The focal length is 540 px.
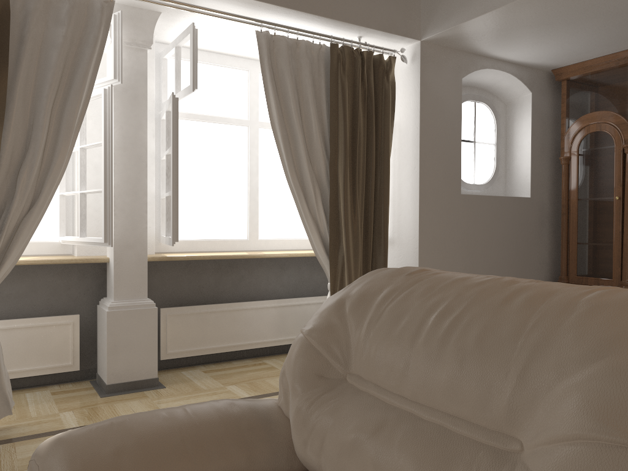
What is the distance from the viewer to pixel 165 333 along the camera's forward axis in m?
3.69

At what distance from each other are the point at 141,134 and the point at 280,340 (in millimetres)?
1825

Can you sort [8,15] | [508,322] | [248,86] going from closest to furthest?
[508,322]
[8,15]
[248,86]

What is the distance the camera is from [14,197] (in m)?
2.66

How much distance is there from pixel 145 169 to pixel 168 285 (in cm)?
88

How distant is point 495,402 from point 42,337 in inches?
122

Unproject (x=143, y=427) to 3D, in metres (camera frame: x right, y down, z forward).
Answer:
(-0.37, 0.42, 1.19)

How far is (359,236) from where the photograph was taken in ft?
11.9

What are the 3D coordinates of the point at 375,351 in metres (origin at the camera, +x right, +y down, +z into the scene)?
(0.13, 0.25, 1.16)

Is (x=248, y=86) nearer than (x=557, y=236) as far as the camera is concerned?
Yes

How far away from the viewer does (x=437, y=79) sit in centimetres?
389

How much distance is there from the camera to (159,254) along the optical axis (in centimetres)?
379

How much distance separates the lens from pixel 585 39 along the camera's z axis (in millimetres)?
3752

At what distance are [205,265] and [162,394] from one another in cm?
103

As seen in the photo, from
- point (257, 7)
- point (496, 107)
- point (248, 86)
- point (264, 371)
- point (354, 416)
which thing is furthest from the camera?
point (496, 107)

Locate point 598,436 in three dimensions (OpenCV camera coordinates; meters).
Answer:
(0.37, 0.26, 0.70)

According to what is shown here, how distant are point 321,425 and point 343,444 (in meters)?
0.09

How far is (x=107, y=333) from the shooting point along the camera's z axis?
3203 mm

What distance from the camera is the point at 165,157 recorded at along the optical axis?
3.54 metres

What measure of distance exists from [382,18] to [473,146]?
4.52 ft

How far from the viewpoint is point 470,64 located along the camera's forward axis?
406cm

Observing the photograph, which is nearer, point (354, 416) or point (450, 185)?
point (354, 416)

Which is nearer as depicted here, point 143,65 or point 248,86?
point 143,65
